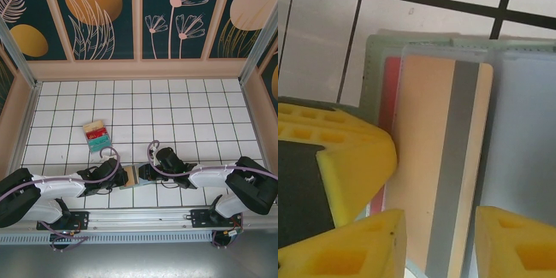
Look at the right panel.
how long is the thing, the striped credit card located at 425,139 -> Best guess, 8.6 cm.
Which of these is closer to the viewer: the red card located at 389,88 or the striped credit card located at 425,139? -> The striped credit card sits closer.
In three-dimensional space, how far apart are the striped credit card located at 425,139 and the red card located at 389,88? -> Estimated: 3.5 cm.
